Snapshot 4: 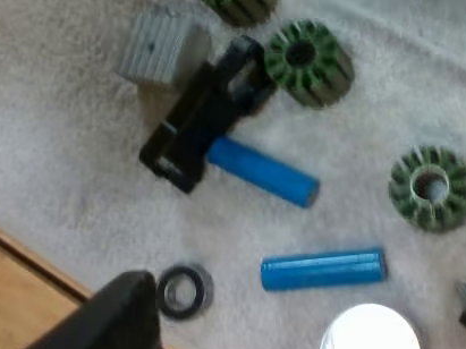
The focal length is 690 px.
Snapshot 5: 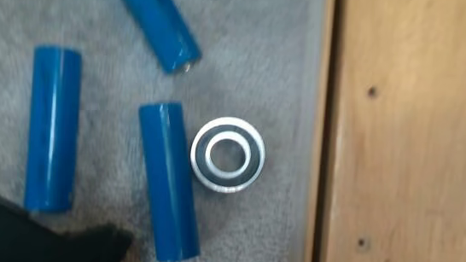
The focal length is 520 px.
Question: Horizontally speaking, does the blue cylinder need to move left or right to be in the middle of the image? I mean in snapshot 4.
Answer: Left

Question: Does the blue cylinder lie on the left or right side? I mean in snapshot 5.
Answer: Left

